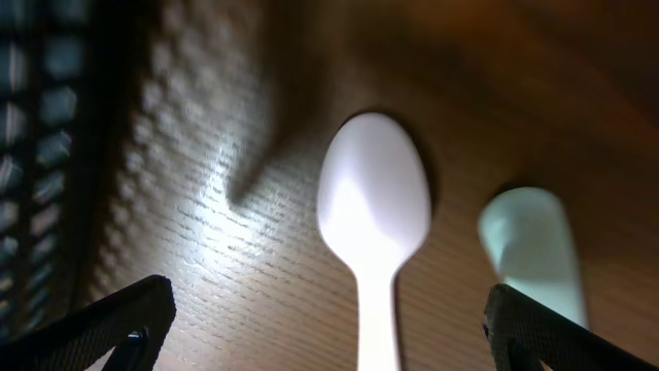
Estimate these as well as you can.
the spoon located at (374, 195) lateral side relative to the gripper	Right.
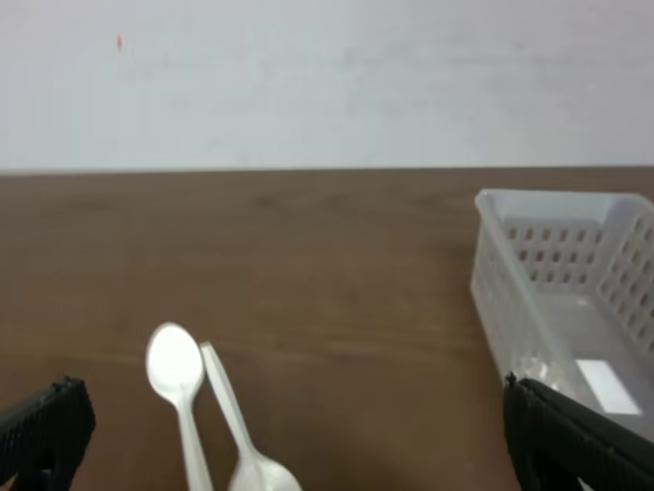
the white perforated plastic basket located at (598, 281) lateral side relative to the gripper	Right.
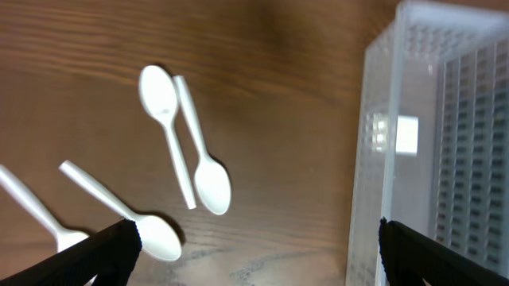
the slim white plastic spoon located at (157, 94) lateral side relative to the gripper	Left.
